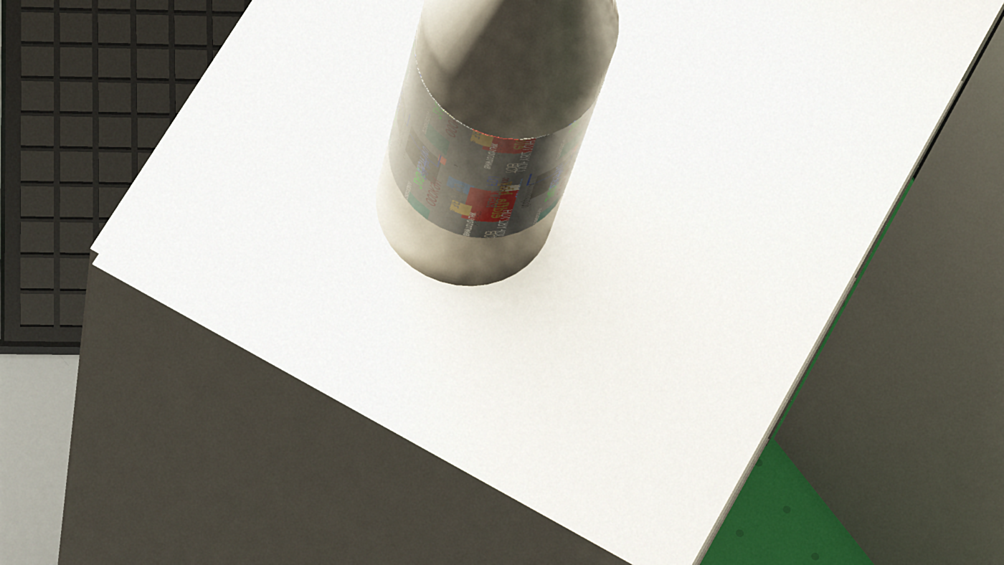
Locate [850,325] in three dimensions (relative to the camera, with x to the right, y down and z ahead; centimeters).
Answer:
(15.9, 1.9, 186.1)

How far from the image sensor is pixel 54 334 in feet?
6.45

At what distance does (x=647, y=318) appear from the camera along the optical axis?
1.35 meters

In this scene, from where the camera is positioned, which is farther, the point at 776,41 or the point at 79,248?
the point at 79,248

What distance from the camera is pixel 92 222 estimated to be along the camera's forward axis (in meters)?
1.99

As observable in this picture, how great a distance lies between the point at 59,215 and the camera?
6.526ft

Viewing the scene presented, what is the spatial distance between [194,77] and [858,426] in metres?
0.38

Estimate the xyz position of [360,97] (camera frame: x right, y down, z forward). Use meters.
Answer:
(-0.048, -0.062, 1.372)

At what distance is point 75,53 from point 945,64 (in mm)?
717

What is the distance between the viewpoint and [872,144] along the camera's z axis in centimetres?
139.1

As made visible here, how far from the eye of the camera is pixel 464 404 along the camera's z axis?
1333 millimetres

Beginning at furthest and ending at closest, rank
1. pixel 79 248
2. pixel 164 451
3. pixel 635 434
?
1. pixel 79 248
2. pixel 164 451
3. pixel 635 434

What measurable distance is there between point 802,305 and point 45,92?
0.73 metres

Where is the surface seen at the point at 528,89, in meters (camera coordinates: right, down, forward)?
(0.008, -0.058, 1.219)

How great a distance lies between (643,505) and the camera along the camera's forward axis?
1.33 metres

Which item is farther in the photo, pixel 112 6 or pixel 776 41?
pixel 112 6

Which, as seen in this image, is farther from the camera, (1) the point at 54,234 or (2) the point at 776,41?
(1) the point at 54,234

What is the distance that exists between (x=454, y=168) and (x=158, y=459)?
234 millimetres

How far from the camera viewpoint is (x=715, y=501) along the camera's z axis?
52.43 inches

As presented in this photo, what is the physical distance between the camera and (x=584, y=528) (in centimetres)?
132.1

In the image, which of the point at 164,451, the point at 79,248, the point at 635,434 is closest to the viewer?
the point at 635,434
